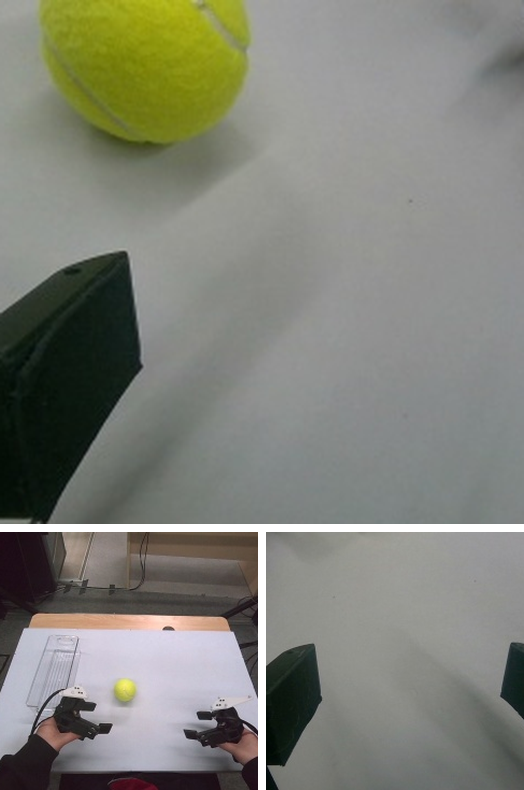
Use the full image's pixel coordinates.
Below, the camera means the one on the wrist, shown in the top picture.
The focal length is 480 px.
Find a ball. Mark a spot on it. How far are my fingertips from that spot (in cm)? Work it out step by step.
Where the fingertips would meet: at (355, 272), depth ≈ 11.2 cm
Ball: at (146, 67), depth ≈ 13.6 cm
Forward = object depth - fingertip depth = 13.6 - 11.2 = 2.4 cm
Right of the fingertips ≈ -5.7 cm
Down from the fingertips ≈ -5.8 cm
Straight-line distance = √(forward² + right² + down²) = √(2.4² + (-5.7)² + (-5.8)²) = 8.5 cm
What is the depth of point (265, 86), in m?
0.22
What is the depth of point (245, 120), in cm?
20.7
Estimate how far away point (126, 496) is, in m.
0.13
